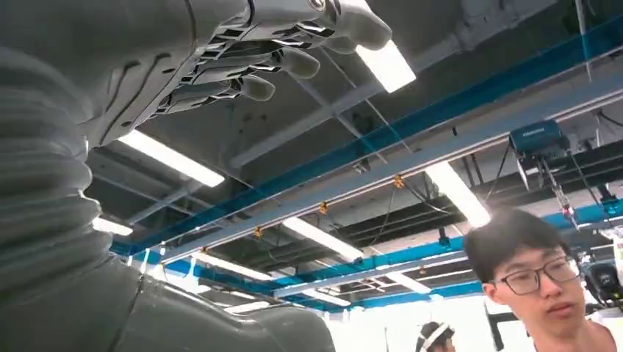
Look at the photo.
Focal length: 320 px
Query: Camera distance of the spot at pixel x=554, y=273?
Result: 53.6 cm
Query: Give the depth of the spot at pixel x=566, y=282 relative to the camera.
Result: 53.1 cm
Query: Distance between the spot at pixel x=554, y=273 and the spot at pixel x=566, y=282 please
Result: 2.3 cm
